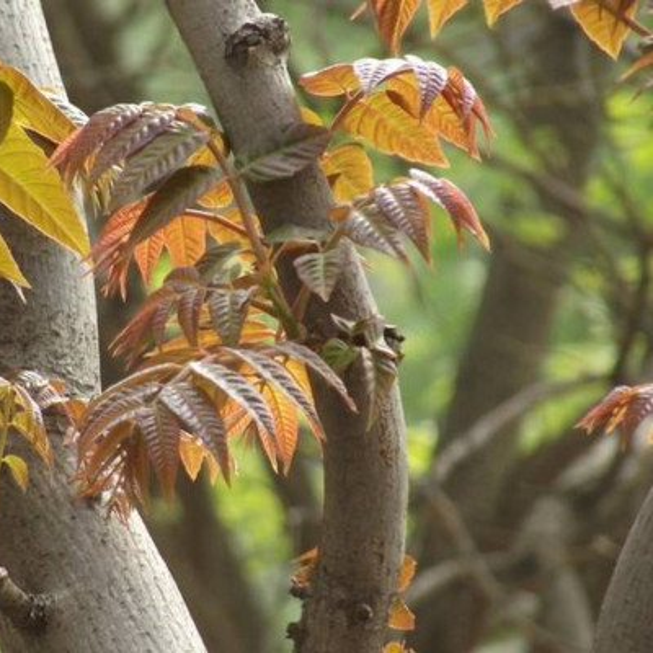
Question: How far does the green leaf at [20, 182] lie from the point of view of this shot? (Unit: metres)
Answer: 1.007 meters

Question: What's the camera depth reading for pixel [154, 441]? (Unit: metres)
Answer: 0.927 meters

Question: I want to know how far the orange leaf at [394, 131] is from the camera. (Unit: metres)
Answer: 1.024 meters

